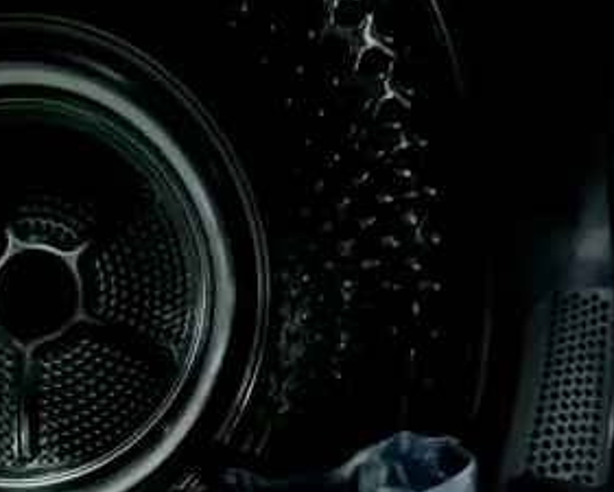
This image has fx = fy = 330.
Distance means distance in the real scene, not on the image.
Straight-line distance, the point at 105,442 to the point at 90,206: 0.27 metres.
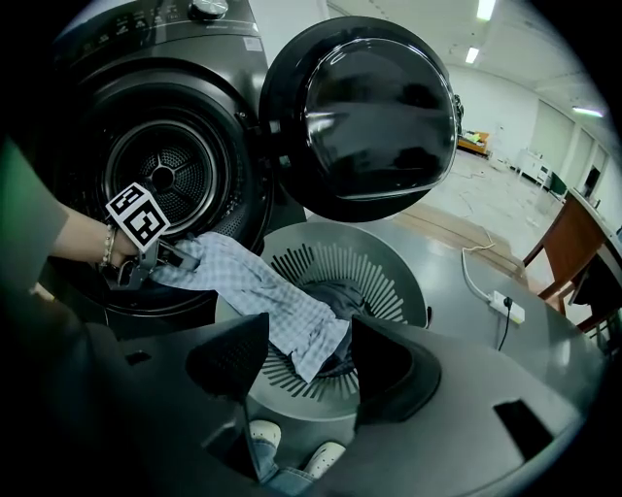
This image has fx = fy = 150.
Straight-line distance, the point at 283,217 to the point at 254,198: 0.11 metres.
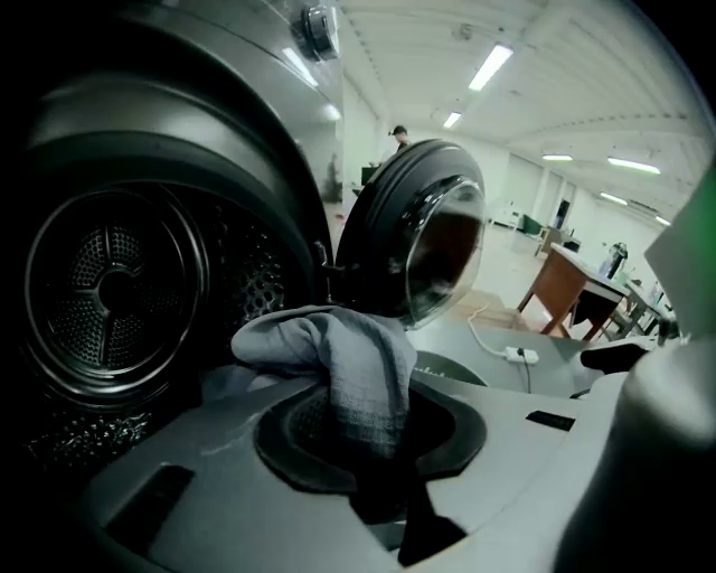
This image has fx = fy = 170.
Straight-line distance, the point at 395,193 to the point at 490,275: 2.28 metres.
